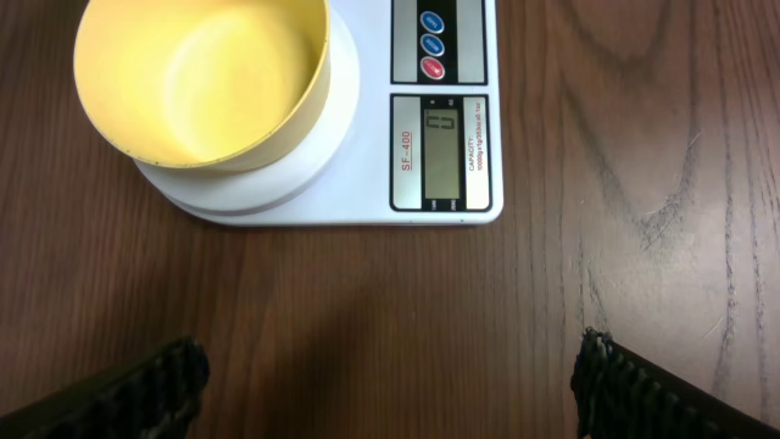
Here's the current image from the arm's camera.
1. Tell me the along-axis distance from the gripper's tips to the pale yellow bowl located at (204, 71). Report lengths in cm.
16.1 centimeters
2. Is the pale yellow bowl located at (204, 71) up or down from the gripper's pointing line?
up
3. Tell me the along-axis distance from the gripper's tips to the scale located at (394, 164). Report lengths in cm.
13.9 centimeters
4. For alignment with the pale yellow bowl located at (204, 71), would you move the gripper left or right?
left
